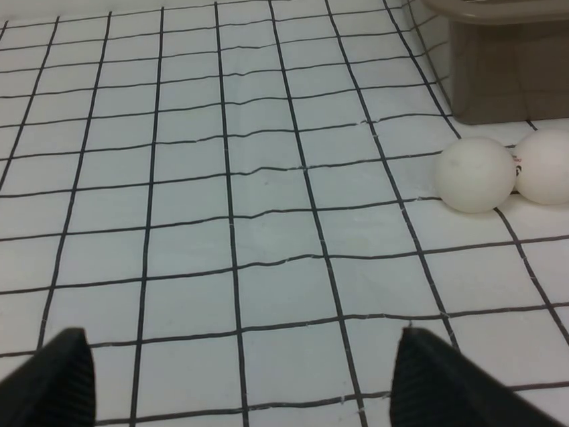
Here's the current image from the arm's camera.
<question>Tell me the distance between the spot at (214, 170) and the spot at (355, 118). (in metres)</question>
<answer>around 0.103 metres</answer>
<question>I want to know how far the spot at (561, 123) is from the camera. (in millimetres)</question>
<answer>around 393 millimetres</answer>
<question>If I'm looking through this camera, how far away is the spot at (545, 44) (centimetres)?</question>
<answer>around 34.2 centimetres</answer>
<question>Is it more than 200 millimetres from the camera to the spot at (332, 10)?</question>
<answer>yes</answer>
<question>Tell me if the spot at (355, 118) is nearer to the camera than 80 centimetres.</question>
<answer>yes</answer>
